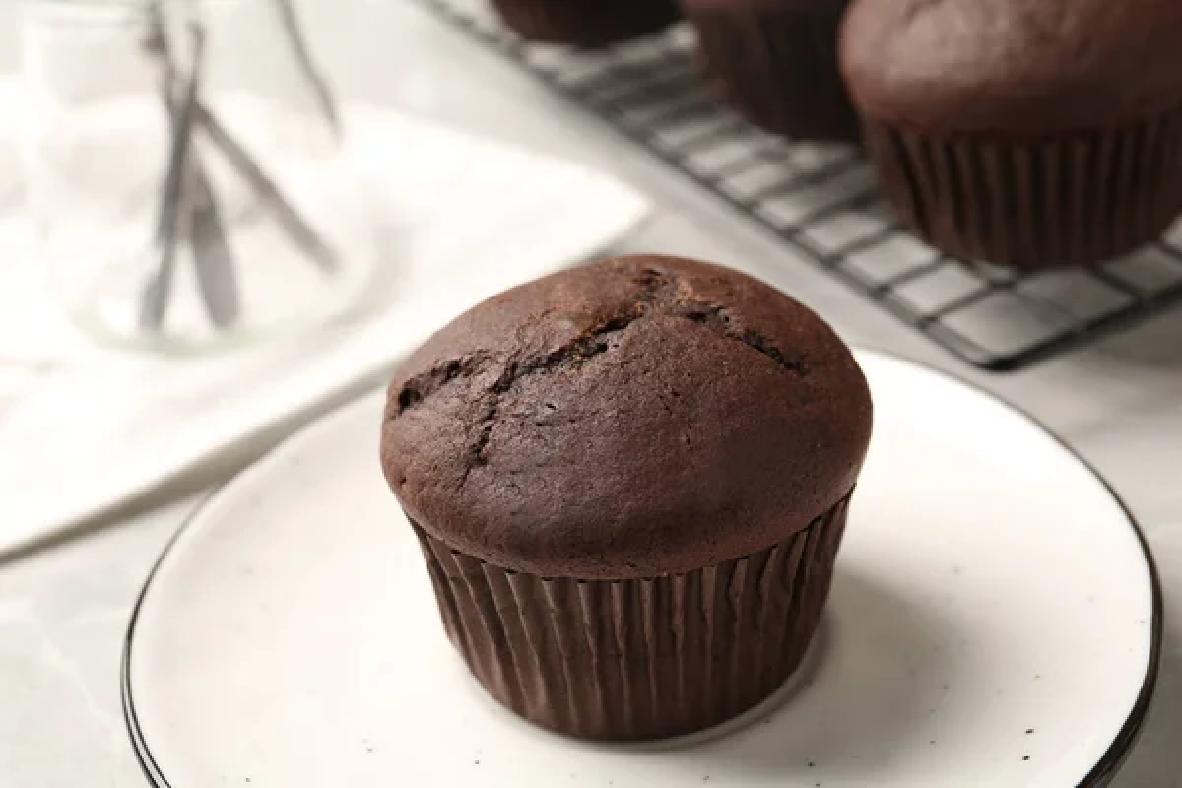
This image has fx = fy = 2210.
What distance separates the brown paper liner at x=637, y=637 from the camera, in millimeters?

The camera is 337 millimetres from the brown paper liner at x=637, y=637.

Tell me how far into the scene the surface at x=932, y=387 sits, measured from the camera. I need it in millimeters.

I'd estimate 394 millimetres.

In this picture, how far from the camera is the chocolate cupcake at x=631, y=489, in millimeters?

Roughly 318 millimetres from the viewpoint.

the surface at x=132, y=467 further from lens than the surface at x=316, y=582
Write 1 for yes and 0 for no.

1

The surface at x=316, y=582 and the surface at x=1106, y=396: distance, in millimeters?

Looks like 160 millimetres.

